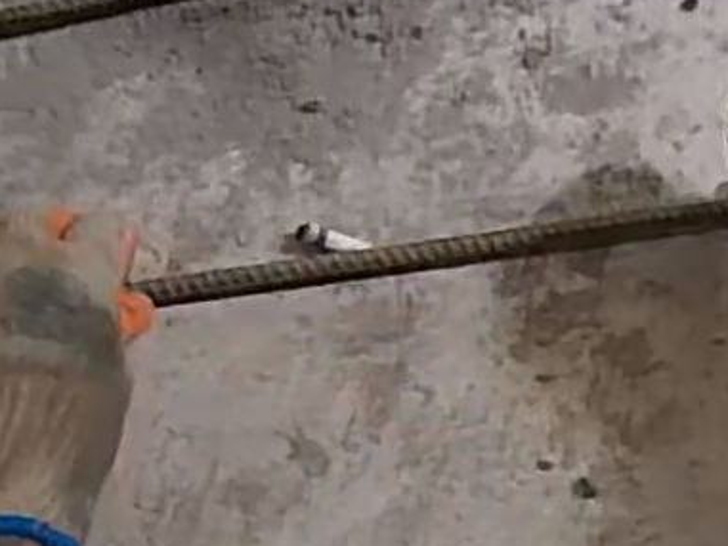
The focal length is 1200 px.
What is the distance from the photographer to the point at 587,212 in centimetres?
57.0

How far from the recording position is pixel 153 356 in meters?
0.547

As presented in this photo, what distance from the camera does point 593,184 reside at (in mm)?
572

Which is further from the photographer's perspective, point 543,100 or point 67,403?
point 543,100

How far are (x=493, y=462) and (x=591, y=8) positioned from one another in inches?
8.78

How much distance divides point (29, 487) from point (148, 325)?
12.9 cm

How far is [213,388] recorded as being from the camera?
548 mm

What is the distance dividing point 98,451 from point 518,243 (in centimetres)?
22.1

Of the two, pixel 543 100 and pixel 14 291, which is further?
pixel 543 100

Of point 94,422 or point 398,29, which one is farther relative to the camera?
point 398,29

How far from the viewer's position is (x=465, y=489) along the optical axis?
55.1 centimetres

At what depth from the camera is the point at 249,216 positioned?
0.562 m

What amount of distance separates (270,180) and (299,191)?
1.5cm

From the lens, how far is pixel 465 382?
559 millimetres

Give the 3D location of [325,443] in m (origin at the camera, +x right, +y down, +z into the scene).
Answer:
(-0.018, 0.078, 0.550)

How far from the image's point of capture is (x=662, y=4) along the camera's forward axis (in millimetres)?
584

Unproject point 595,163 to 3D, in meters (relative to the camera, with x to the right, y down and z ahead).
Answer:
(0.110, -0.052, 0.575)

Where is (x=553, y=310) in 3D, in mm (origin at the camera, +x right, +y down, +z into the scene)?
(88, 17, 564)

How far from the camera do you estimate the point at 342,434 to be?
55.1 centimetres

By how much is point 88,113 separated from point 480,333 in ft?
0.691

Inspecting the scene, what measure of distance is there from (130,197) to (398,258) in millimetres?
128
